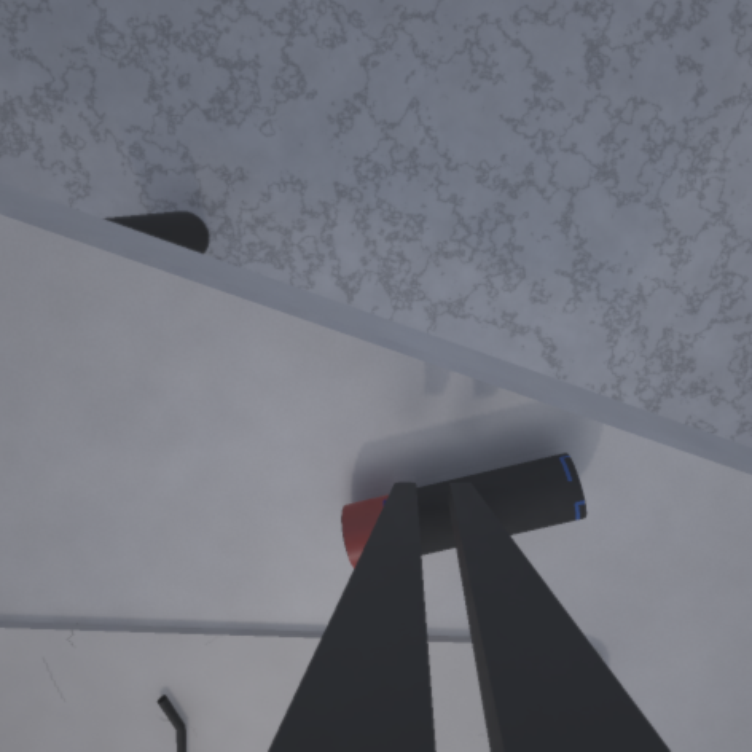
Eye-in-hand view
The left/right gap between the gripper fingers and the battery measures 19 mm right.
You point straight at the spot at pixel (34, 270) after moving 102 mm left and 55 mm up.
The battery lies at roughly 149 mm from the camera.
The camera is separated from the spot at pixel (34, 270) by 146 mm.
